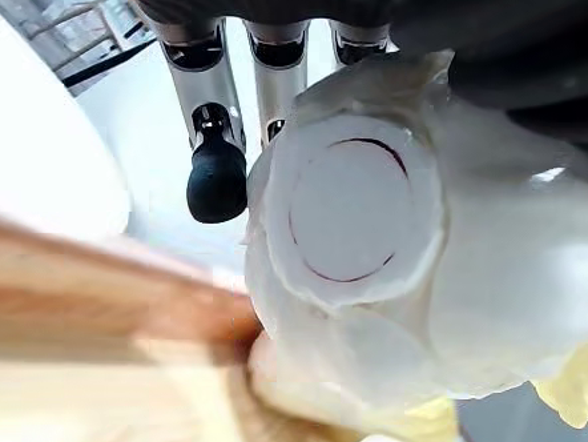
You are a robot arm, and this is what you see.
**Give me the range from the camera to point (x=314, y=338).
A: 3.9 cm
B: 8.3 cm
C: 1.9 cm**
B

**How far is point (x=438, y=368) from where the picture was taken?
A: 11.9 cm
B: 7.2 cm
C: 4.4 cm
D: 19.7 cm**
B

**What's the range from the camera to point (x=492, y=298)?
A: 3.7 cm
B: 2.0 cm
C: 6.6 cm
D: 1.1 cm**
C

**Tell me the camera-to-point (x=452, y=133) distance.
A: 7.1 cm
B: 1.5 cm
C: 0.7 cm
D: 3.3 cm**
A

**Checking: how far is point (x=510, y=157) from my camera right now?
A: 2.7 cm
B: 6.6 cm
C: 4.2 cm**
B

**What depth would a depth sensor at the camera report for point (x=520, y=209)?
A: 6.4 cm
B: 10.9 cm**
A

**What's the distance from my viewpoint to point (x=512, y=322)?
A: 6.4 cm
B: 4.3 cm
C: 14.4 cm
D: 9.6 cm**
A

